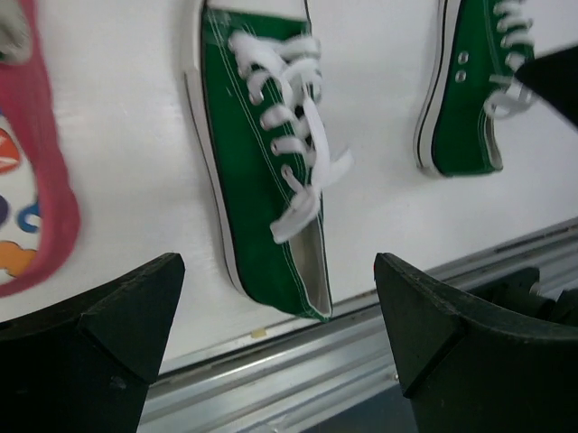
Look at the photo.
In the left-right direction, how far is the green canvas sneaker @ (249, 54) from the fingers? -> It's 0.018 m to the left.
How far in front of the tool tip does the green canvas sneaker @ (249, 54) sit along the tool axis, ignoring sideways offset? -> Around 0.124 m forward.
